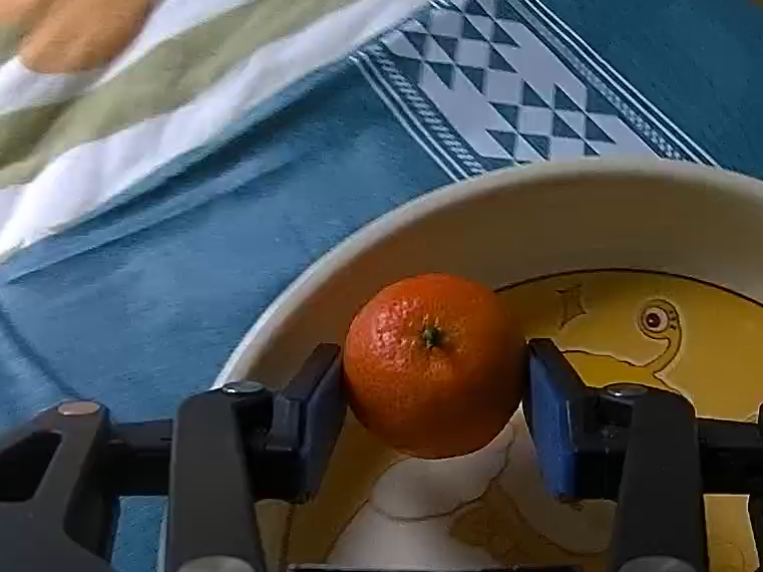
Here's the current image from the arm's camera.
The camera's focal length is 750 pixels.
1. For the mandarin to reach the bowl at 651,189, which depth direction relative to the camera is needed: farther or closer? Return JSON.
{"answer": "farther"}
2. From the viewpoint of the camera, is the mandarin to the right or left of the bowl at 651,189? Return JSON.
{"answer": "left"}
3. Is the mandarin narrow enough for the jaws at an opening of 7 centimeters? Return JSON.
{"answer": true}
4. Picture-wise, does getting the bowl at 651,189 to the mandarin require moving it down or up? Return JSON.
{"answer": "down"}
